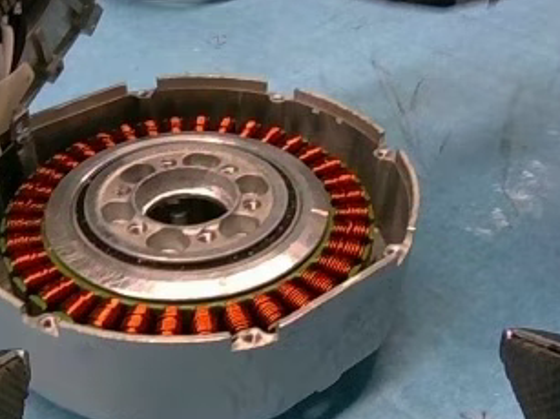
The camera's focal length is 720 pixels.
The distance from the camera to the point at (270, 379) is 0.121 meters.
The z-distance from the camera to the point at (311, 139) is 0.178 meters.
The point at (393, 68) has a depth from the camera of 0.262 meters.
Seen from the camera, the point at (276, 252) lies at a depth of 0.138 meters.
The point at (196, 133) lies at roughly 0.170 meters from the camera.
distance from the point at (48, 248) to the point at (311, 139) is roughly 0.071 meters
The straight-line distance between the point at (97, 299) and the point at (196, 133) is 0.055 meters.
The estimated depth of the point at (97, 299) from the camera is 0.129 meters.
